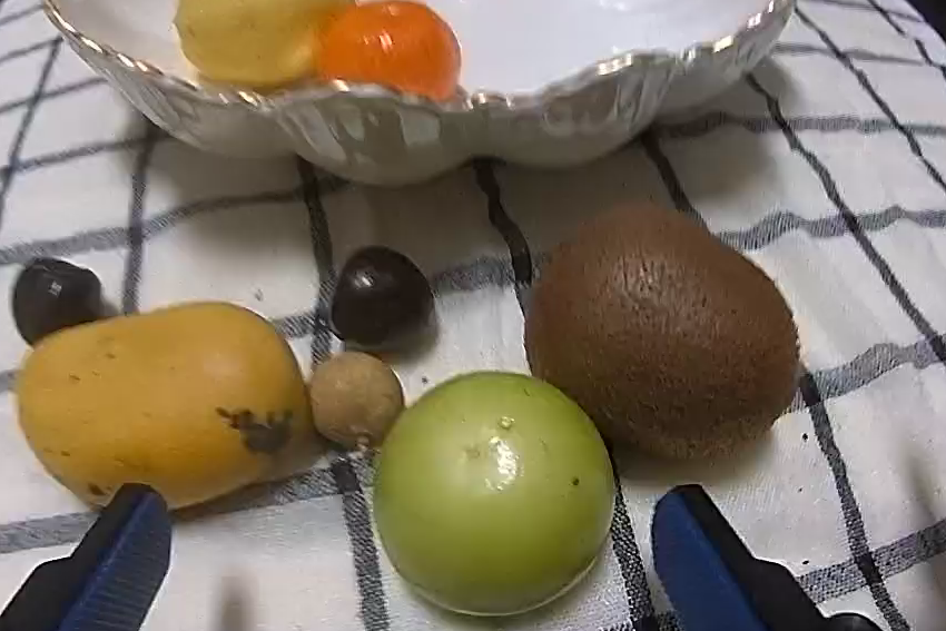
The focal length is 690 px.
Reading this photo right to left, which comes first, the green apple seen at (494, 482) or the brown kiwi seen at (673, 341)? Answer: The brown kiwi
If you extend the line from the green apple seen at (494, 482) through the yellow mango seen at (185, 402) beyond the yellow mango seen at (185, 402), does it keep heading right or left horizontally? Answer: Left
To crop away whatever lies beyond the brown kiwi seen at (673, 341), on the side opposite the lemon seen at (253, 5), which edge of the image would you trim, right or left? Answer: Right
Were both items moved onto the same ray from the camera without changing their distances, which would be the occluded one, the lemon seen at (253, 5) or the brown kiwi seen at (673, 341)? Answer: The lemon
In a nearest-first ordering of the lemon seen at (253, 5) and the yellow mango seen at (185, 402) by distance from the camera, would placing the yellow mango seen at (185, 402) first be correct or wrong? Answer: Correct
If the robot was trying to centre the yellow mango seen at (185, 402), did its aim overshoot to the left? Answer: No
